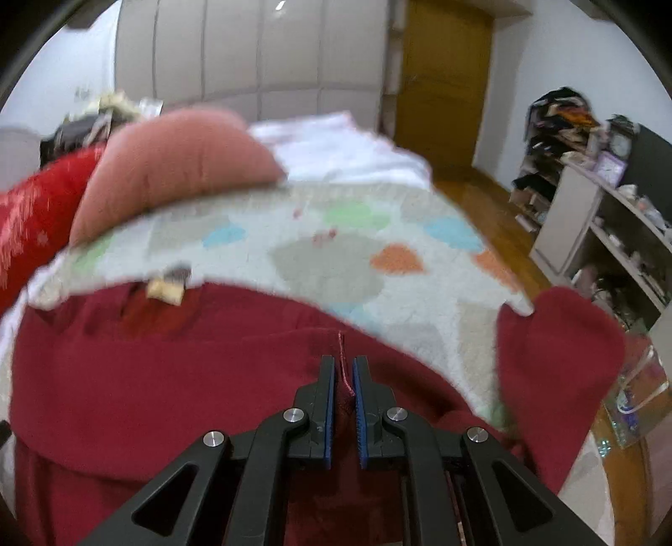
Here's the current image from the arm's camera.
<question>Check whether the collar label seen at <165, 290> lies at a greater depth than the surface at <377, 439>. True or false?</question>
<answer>true</answer>
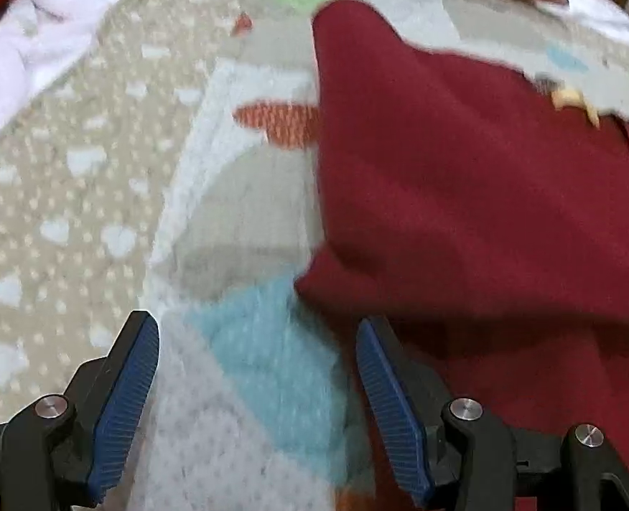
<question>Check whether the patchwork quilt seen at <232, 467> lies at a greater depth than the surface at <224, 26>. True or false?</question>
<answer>false</answer>
